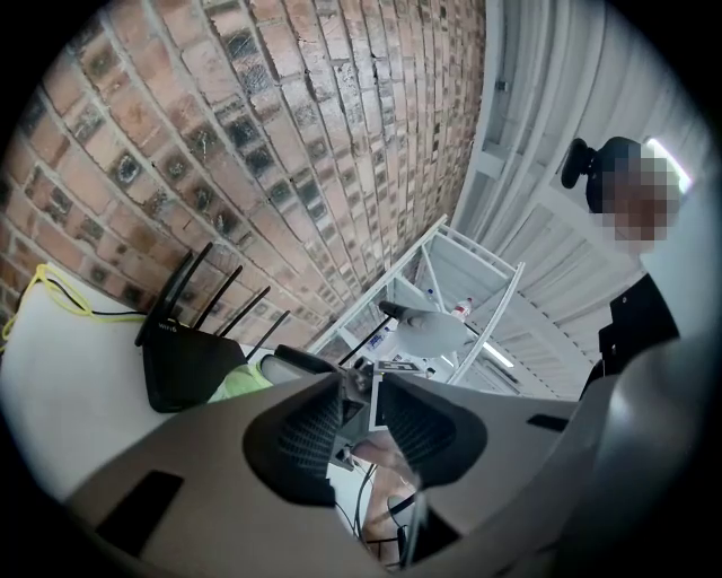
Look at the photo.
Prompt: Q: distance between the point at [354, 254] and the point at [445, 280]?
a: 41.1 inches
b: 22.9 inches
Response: a

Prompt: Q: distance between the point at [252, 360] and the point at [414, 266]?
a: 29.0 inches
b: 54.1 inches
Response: b

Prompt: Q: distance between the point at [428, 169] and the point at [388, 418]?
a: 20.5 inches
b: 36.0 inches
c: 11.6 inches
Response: b

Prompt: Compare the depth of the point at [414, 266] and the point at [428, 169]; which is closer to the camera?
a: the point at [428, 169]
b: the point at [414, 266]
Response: a

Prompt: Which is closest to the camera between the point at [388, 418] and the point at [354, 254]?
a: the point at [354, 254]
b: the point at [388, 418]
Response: b

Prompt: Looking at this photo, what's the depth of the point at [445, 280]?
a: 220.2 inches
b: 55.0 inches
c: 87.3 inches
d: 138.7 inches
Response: b

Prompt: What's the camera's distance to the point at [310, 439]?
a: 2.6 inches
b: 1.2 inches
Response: a

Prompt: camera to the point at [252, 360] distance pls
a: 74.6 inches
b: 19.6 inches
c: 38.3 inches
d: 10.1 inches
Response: b

